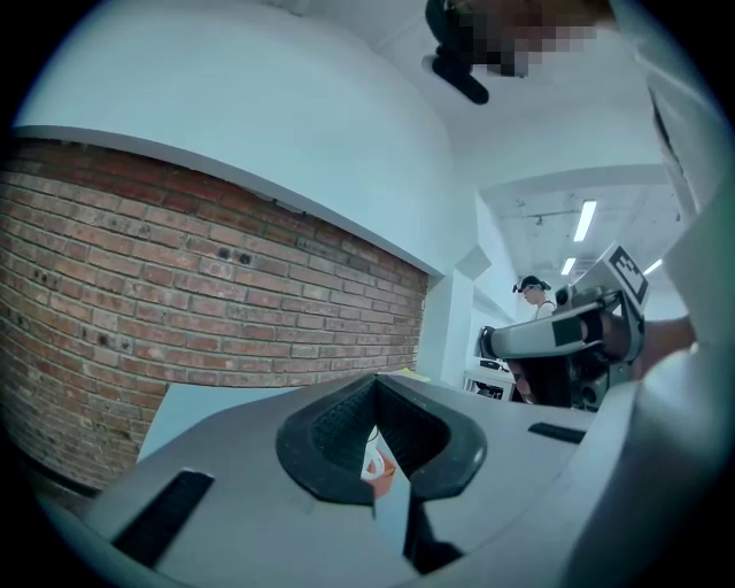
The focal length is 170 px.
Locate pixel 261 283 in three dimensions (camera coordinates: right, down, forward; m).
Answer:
(-0.369, -0.031, 0.527)

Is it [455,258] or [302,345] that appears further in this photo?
[455,258]

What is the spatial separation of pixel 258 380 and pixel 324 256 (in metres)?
0.529

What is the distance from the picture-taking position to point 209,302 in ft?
1.375

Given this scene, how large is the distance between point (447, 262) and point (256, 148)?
1.131m

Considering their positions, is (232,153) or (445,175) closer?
(232,153)

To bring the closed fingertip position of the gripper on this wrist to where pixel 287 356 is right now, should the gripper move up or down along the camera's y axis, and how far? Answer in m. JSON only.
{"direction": "down", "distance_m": 0.185}

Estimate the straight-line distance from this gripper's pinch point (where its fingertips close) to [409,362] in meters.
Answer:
1.058

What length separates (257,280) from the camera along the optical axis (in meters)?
0.520

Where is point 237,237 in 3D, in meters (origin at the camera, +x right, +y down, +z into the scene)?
(-0.434, -0.180, 0.468)

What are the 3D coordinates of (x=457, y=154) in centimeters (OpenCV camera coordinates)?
(80.3, -128.1, 125.6)

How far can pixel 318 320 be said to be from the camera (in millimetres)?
666

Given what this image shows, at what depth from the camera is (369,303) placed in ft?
2.744

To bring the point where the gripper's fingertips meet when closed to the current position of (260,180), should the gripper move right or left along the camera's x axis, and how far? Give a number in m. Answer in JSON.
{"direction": "left", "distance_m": 0.335}

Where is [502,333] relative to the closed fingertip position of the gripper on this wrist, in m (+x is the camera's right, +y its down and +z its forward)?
(0.095, -0.021, 0.005)

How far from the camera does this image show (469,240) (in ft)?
3.267

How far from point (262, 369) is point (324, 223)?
0.606 m

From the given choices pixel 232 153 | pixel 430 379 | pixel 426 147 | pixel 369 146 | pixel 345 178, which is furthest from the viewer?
pixel 426 147

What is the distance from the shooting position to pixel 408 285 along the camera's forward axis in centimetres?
103.6

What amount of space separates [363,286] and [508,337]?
0.717m

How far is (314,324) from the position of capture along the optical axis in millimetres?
655

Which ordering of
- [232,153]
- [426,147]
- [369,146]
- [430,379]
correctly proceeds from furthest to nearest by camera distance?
[426,147] → [430,379] → [369,146] → [232,153]

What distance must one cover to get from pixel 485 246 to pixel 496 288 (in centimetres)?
147.3

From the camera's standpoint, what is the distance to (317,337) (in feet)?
2.174

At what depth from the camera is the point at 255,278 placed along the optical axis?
514 millimetres

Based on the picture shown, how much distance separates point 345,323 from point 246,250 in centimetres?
47.8

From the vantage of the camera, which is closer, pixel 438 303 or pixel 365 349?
pixel 365 349
